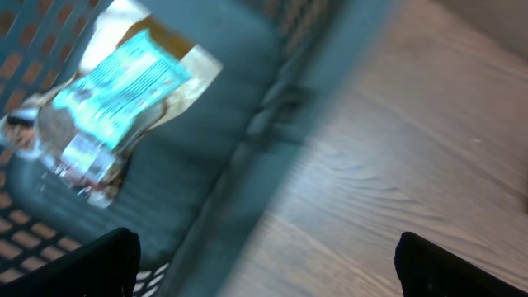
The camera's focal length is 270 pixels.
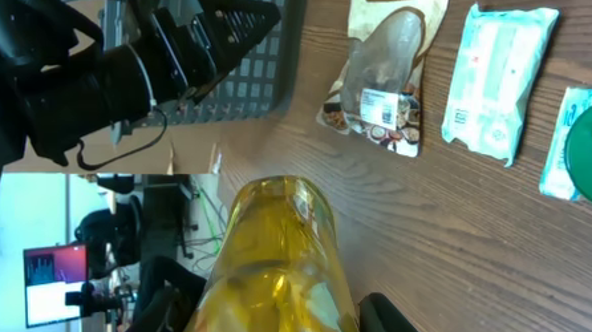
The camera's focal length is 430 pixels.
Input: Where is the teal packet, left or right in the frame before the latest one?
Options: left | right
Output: left
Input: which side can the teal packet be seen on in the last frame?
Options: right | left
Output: right
